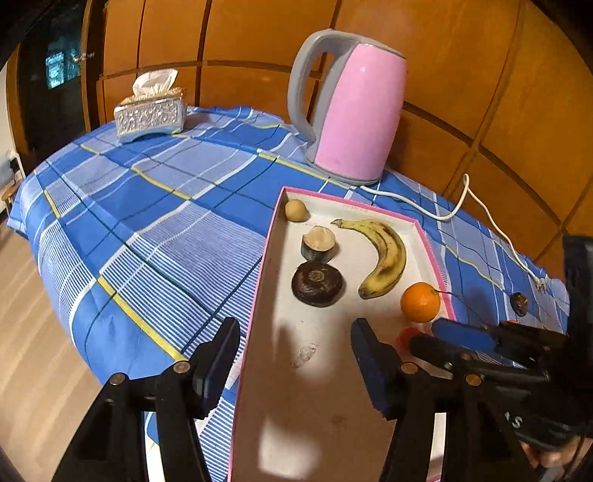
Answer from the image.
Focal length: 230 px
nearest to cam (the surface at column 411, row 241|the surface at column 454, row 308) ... surface at column 454, row 308
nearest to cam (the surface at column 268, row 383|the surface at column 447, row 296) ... surface at column 268, row 383
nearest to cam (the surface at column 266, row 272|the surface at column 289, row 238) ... surface at column 266, row 272
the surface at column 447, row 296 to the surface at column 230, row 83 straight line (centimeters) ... 69.4
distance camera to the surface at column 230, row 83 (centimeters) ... 53.0
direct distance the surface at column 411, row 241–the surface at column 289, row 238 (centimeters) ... 16.3
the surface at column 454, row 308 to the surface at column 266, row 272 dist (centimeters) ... 21.9
